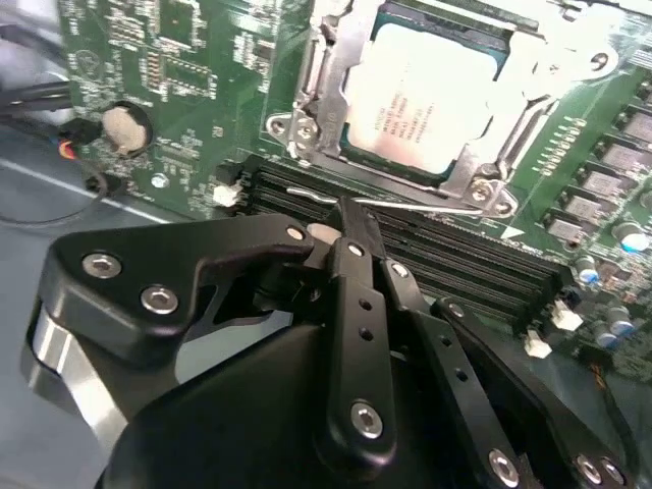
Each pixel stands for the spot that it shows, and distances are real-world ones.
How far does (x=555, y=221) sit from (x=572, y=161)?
23 mm

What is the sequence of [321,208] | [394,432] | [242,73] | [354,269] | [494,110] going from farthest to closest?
[321,208], [242,73], [494,110], [354,269], [394,432]

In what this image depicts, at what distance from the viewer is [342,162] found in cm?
16.1

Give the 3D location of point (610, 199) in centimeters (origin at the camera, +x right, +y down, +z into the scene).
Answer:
(10.5, -1.6, 14.6)

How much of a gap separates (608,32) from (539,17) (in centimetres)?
2.1

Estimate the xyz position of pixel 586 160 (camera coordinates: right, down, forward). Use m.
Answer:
(0.093, -0.029, 0.141)

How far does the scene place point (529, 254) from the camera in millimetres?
169

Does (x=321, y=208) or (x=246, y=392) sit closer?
(x=246, y=392)

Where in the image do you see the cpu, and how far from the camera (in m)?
[424, 101], 0.136 m

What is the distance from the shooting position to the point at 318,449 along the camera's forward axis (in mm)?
62

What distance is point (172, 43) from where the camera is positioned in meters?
0.154

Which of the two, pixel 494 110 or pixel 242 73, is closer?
pixel 494 110

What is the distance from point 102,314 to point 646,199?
172 mm

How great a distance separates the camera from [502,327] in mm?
194

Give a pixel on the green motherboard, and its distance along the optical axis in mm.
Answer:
(193, 60), 156 mm

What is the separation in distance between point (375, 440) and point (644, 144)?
134 mm

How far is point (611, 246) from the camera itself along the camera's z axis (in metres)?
0.158

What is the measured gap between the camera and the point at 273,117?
161 mm

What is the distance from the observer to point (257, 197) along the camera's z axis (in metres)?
0.180
